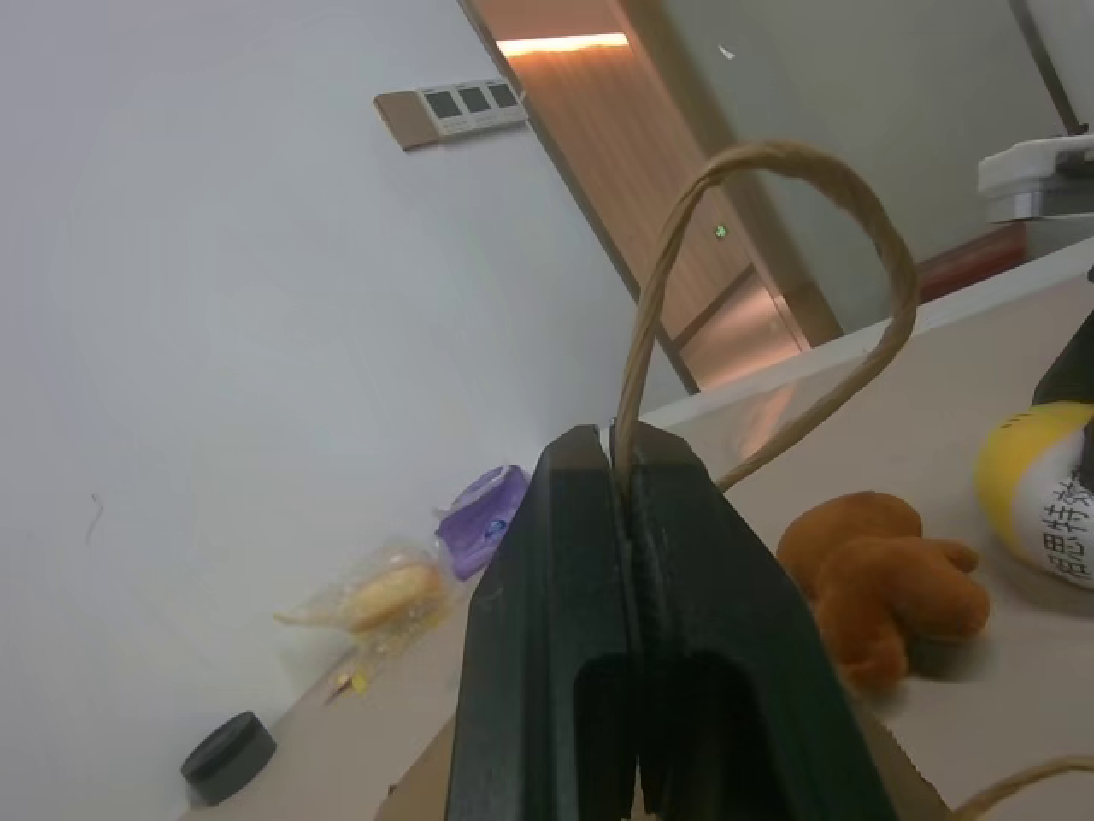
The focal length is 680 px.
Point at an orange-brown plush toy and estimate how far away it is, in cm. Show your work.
Location: (882, 585)
Edges: (845, 496), (920, 635)
Size in the image = √((920 - 845)² + (635 - 496)²) = 158 px
True size ≈ 6.7 cm
Distance = focal length · true size / size in the image = 680 · 6.7 / 158 = 28.8 cm
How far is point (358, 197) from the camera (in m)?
0.889
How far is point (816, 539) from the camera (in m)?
0.303
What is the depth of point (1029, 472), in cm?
25.3
